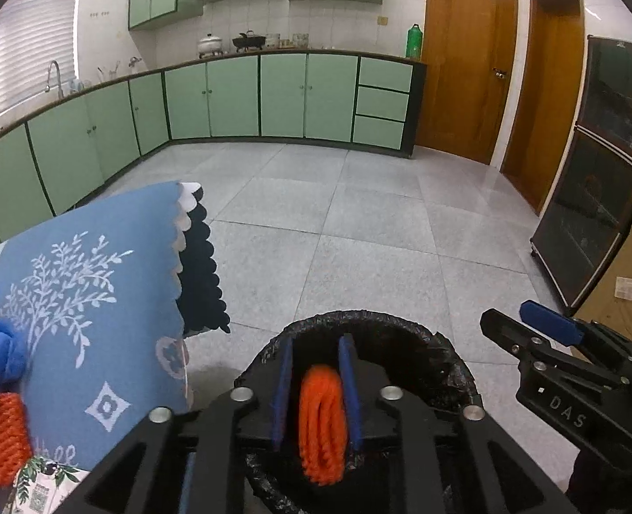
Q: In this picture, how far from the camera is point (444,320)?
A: Estimated at 30.6in.
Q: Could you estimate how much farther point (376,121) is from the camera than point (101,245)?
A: Approximately 61.5in.
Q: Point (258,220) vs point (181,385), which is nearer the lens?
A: It's point (181,385).
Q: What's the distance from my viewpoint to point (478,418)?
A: 2.3in, roughly.
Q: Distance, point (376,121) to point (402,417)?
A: Close to 80.1in.
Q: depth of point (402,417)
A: Maybe 2.5in.
